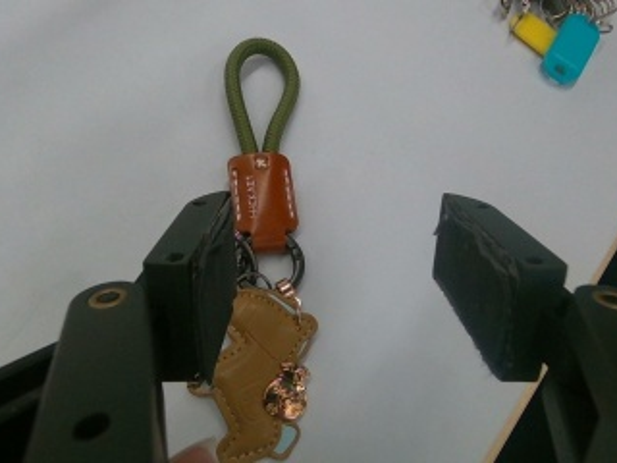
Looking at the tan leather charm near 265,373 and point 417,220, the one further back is point 417,220.
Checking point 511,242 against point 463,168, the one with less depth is point 511,242.
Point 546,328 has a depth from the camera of 7.8 cm.
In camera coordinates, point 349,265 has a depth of 17.1 cm.
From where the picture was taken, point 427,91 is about 20.9 cm away.
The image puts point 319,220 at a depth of 17.6 cm.
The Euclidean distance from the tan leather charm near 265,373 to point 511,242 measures 9.4 cm.
